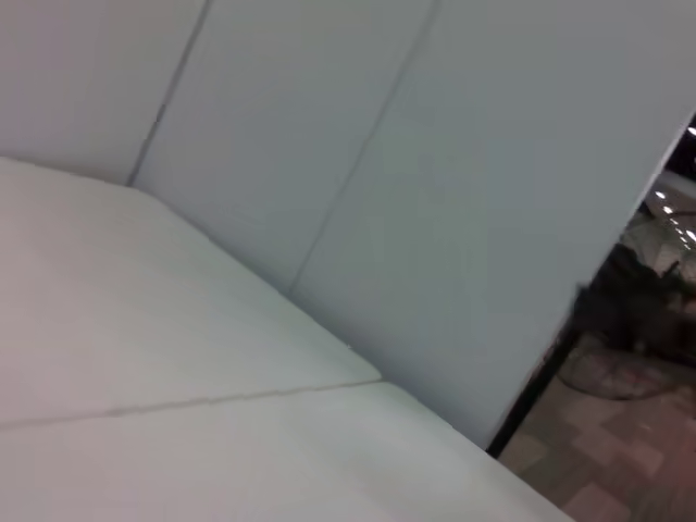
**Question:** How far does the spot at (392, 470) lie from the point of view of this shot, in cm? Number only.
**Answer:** 67.6

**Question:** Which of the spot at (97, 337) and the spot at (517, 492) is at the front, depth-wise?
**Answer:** spot at (97, 337)

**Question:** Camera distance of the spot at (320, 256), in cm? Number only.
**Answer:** 103.2

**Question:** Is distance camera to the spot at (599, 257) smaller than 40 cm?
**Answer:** no

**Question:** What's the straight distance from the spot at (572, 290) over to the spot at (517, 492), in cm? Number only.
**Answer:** 25.7

